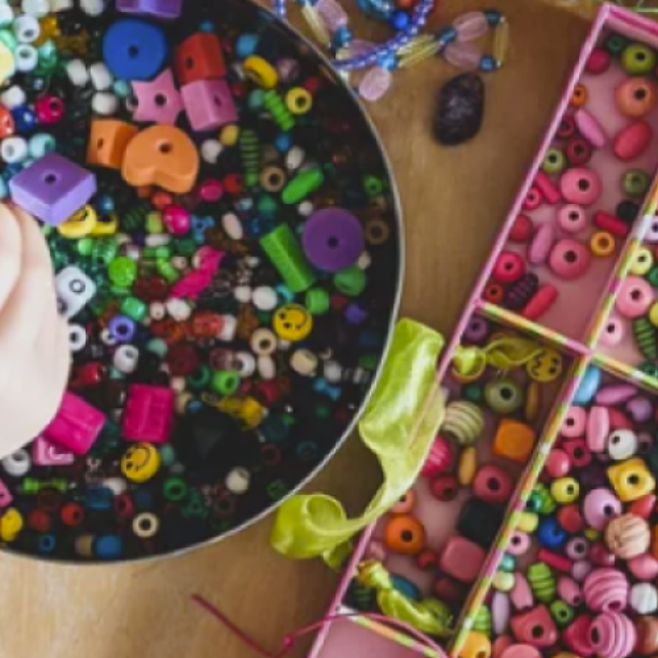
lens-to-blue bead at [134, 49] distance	16 inches
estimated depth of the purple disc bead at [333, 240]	16 inches
